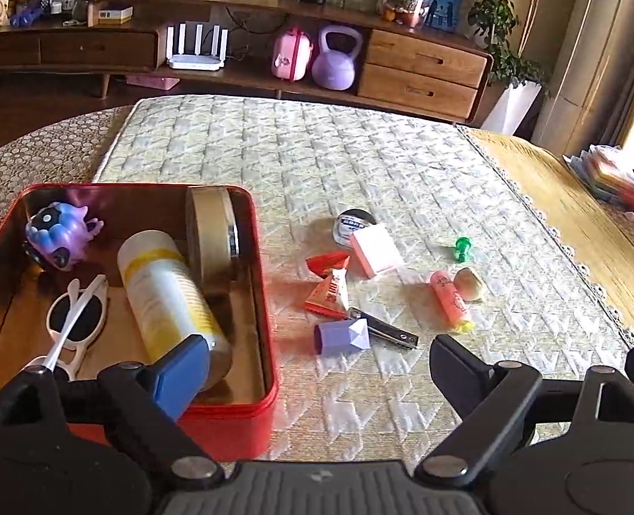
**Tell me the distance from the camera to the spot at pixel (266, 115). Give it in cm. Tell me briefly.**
Approximately 55 cm.

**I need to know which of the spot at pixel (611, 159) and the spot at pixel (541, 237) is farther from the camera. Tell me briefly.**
I think the spot at pixel (611, 159).

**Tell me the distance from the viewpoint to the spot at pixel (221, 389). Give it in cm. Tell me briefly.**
The camera is 25 cm from the spot at pixel (221, 389).

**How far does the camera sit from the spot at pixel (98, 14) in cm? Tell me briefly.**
138 cm.

